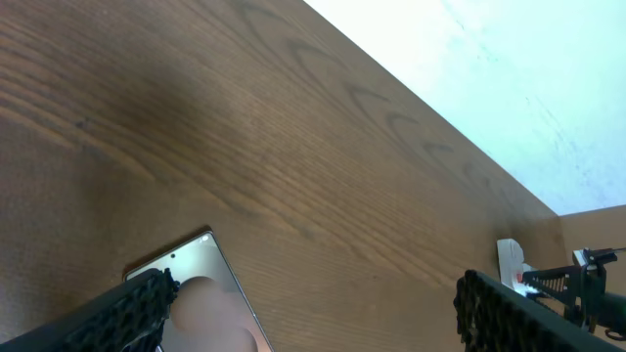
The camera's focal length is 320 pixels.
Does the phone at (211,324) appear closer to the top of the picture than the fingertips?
no
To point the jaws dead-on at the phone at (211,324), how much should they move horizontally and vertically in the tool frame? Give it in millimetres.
87 millimetres left, 156 millimetres down
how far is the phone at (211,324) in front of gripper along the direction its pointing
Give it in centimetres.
approx. 11.3 centimetres
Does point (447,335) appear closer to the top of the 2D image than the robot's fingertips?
no
